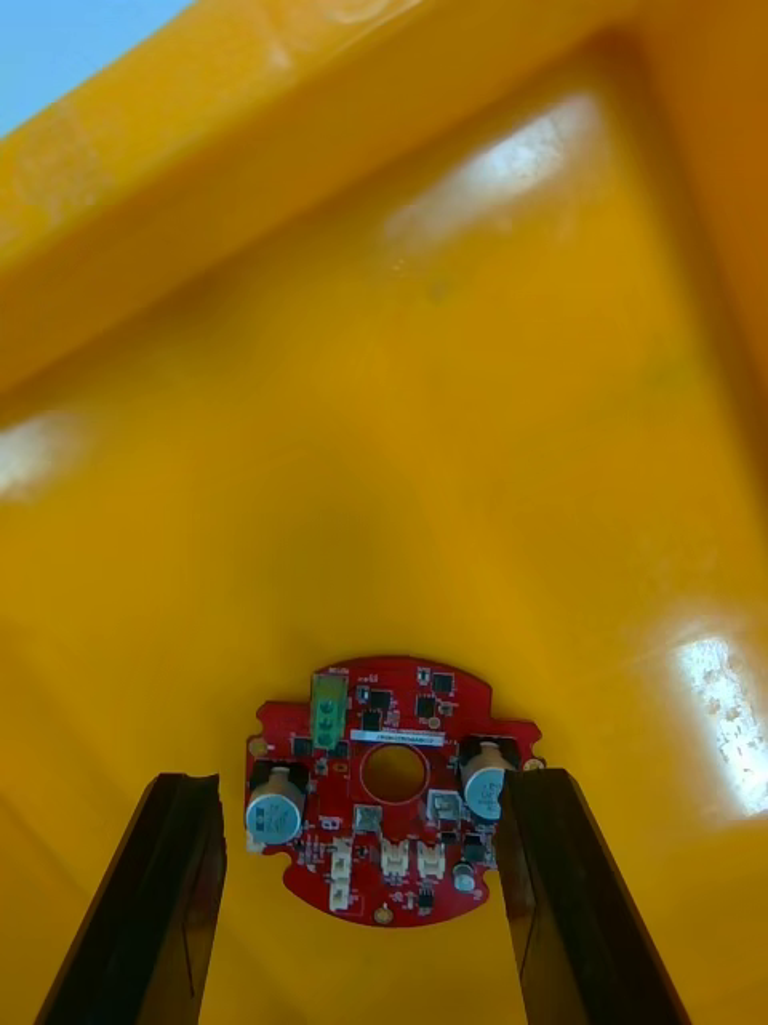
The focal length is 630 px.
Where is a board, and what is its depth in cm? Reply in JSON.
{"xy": [386, 788], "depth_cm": 19.4}
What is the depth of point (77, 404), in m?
0.171
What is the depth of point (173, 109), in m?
0.092
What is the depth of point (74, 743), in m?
0.203
